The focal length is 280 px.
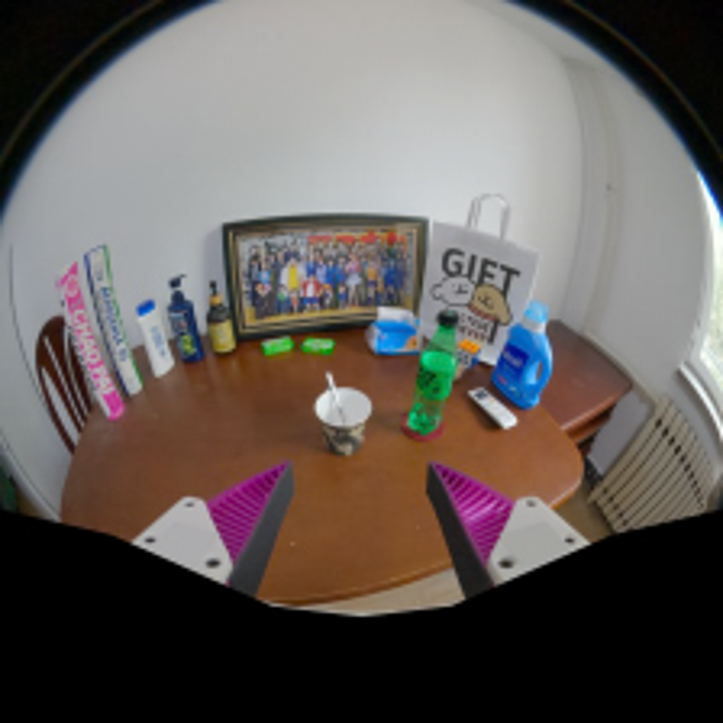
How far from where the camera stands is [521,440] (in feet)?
1.709

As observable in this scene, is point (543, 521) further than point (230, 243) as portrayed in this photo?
No

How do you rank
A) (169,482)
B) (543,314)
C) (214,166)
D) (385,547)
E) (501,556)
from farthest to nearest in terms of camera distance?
(214,166) > (543,314) > (169,482) > (385,547) > (501,556)

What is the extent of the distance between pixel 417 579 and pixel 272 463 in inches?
12.52

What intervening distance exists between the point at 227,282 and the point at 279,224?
0.707 feet

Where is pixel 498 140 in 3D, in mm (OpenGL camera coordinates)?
(509, 820, -699)

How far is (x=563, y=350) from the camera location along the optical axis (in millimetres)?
1003

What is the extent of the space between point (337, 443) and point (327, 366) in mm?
287

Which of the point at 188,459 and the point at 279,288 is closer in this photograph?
the point at 188,459

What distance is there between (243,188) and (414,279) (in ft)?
1.985

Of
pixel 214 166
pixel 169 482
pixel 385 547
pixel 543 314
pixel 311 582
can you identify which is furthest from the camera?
pixel 214 166

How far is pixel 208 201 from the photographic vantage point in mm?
622

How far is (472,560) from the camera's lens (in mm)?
71

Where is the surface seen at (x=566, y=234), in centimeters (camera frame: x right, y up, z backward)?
(102.0, 63.1, -101.4)

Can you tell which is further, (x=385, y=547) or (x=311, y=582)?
(x=385, y=547)

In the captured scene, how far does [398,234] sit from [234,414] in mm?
693

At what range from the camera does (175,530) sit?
0.069 meters

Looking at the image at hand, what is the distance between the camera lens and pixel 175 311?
0.604 metres

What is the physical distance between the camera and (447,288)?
0.748 m

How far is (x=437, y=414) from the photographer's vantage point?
504mm

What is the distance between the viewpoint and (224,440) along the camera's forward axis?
19.52 inches

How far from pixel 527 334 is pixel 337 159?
69.5 cm

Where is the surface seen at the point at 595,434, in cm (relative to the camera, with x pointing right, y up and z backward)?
(122.0, -38.4, -104.2)
